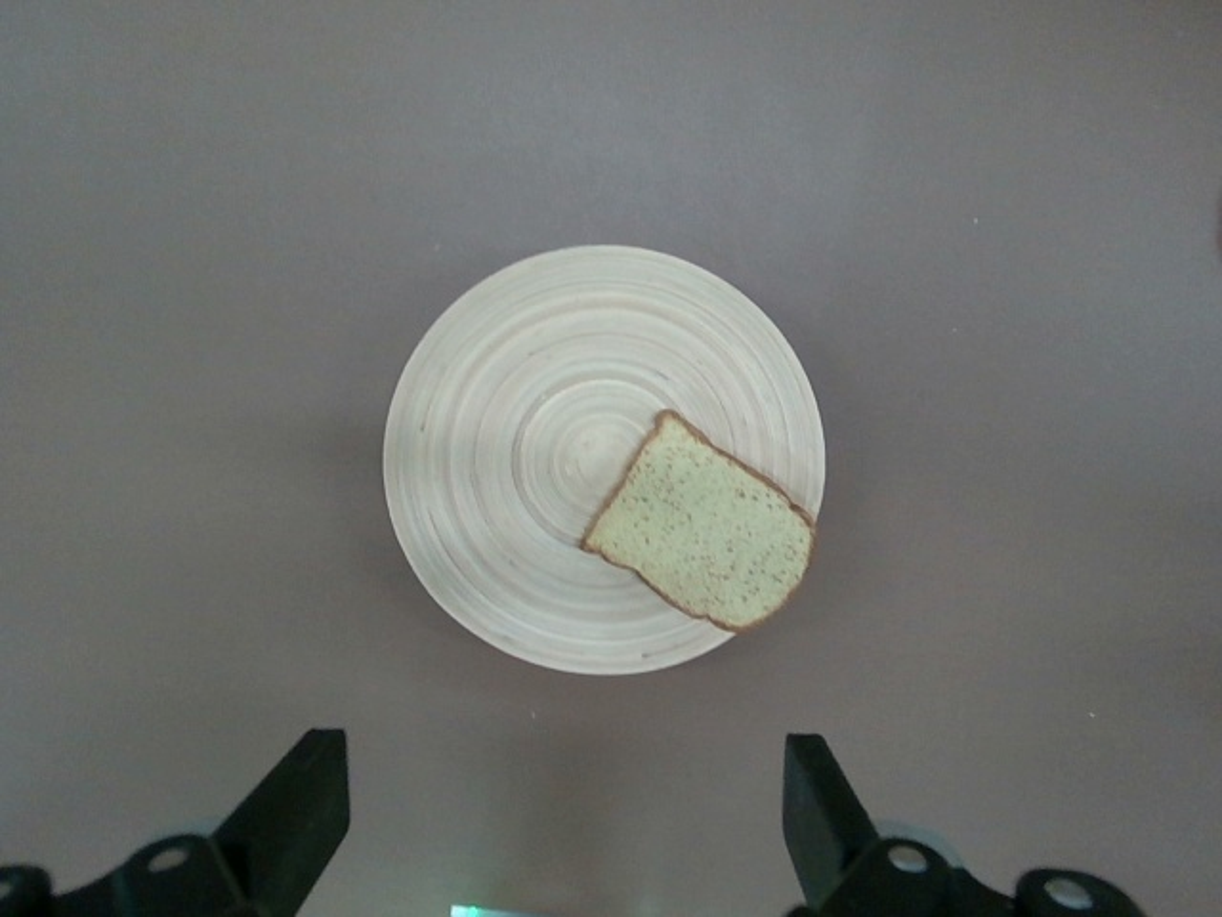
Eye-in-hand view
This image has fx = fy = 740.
<question>Width of the bread greater than 4 inches?</question>
<answer>yes</answer>
<question>Range to the bread, in inches?</question>
<answer>20.1 inches</answer>
<question>What depth would a depth sensor at the camera report for the plate, in inches?</question>
<answer>20.8 inches</answer>
